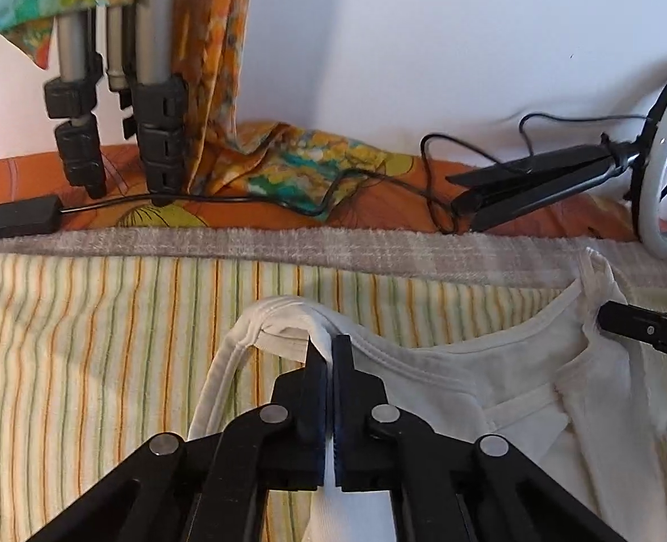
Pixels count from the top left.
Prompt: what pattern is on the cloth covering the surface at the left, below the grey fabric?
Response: Thin vertical orange and green stripes

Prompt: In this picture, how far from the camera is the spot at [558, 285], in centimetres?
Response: 20.3 cm

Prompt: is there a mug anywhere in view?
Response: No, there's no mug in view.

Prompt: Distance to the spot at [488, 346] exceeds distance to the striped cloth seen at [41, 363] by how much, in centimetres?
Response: 5.2 cm

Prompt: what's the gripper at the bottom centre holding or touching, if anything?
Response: It's pinching the edge of a white fabric garment.

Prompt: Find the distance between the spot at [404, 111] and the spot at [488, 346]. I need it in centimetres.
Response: 16.2 cm

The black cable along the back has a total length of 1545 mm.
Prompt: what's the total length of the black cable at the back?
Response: The black cable is 1545 mm long in total.

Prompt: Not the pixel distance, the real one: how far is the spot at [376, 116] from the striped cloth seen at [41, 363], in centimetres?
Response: 23.9 cm

